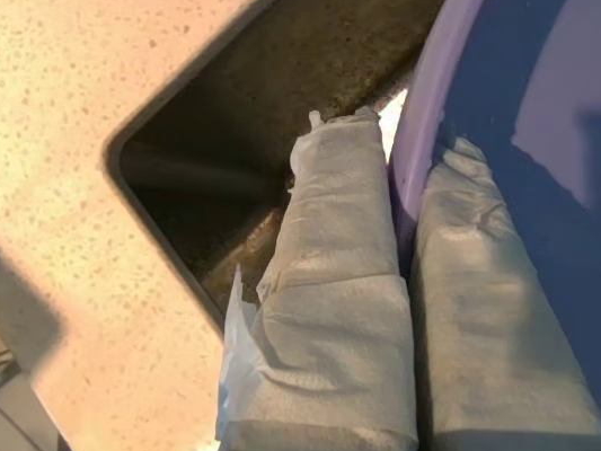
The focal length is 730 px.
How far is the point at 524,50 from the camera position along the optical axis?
140mm

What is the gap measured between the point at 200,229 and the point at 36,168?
9.5 centimetres

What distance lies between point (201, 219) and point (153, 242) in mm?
66

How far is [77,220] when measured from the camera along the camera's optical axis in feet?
1.22

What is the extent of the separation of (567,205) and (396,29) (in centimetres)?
33.0

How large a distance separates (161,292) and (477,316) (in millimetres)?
282

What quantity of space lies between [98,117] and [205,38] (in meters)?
0.07

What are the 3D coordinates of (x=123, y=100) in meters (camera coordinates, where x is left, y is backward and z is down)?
(0.088, -0.361, -0.063)

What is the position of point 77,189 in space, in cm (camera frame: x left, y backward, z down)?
(11.3, -37.0, -1.9)

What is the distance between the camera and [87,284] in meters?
0.37

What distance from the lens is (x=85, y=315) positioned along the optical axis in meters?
0.37

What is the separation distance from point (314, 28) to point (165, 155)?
0.352ft

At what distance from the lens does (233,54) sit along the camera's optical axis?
1.199 ft

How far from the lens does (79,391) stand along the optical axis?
371mm

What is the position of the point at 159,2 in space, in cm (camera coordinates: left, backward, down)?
(7.0, -35.5, -11.1)

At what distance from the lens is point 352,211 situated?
10.2 centimetres

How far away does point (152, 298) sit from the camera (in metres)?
0.36

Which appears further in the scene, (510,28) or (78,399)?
(78,399)

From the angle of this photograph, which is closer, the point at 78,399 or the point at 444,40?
the point at 444,40

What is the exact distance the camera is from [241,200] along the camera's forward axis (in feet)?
1.59
